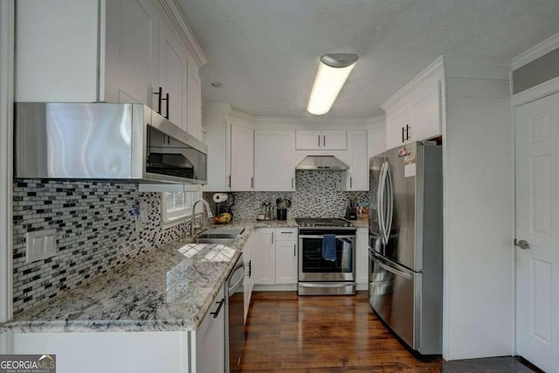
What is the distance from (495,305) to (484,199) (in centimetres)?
87

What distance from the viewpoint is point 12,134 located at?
2.87 feet

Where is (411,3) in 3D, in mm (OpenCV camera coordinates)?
(741, -1023, 1393)

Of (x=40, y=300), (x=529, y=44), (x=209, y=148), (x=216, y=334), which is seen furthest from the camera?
(x=209, y=148)

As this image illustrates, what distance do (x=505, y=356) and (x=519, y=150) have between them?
66.3 inches

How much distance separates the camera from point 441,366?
195cm

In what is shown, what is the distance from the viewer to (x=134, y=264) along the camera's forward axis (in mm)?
1482

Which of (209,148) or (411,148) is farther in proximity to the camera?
(209,148)

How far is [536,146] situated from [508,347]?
1630mm

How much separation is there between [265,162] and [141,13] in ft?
8.41

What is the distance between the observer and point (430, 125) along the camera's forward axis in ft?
7.17

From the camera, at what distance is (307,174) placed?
12.9 ft

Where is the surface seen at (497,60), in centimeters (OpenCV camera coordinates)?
(177, -102, 202)

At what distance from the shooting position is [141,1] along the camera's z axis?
1140mm

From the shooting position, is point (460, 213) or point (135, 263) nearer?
point (135, 263)

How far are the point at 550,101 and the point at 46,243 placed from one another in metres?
3.09

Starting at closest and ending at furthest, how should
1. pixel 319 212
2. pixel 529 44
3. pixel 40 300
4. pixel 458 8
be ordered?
pixel 40 300 → pixel 458 8 → pixel 529 44 → pixel 319 212

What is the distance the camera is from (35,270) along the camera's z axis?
3.11ft

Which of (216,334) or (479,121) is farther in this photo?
(479,121)

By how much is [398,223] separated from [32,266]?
237 cm

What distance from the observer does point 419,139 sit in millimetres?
2336

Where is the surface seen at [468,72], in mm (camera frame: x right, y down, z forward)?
(1557, -942, 2047)

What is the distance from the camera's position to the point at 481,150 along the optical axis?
6.72 feet
